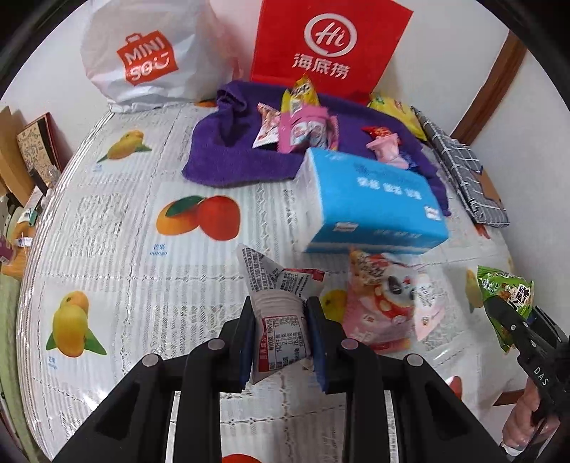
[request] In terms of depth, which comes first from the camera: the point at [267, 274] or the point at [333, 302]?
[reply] The point at [267, 274].
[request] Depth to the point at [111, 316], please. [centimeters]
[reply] 13.7 centimeters.
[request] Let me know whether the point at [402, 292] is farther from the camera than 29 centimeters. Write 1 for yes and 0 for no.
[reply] 0
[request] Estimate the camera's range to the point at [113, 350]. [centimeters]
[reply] 12.4 centimeters.
